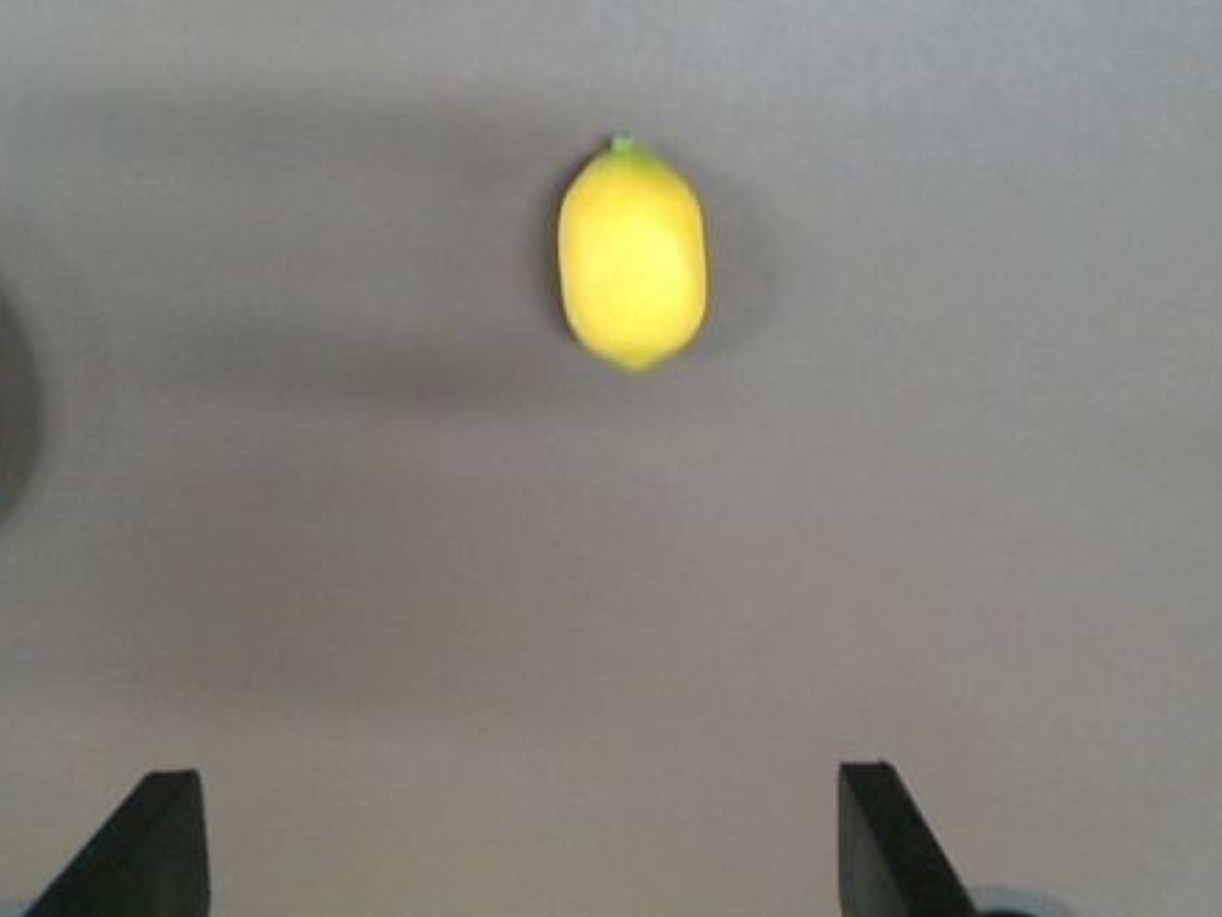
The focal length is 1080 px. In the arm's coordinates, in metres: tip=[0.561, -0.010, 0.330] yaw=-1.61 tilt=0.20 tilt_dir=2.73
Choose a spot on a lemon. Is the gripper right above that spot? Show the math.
Lemon: pixel (629, 218)
Going straight down, the gripper lands at: (611, 333)
Offset right in the image ≈ 0.007 m
Offset up in the image ≈ 0.046 m
Image right, in the arm's axes = (cos(yaw), sin(yaw)) = (cos(-1.61), sin(-1.61)) = (-0.039, -0.999)
Image up, in the arm's axes = (-sin(yaw), cos(yaw)) = (0.999, -0.039)
Move = offset right × image right + offset up × image up = 0.007 × (-0.039, -0.999) + 0.046 × (0.999, -0.039) = (0.046, -0.009) m
Target = tip + move = (0.561, -0.010) + (0.046, -0.009) = (0.607, -0.019) m
Distance to move = √(0.046² + (-0.009)²) = 0.047 m
Lined up (within 0.02 m)? 0.047 ≥ 0.02, so no
